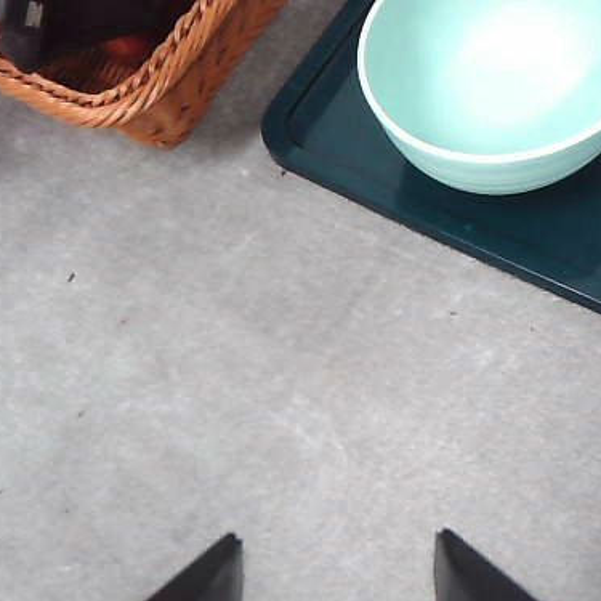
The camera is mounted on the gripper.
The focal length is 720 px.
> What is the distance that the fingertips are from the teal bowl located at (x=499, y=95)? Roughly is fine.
approx 28 cm
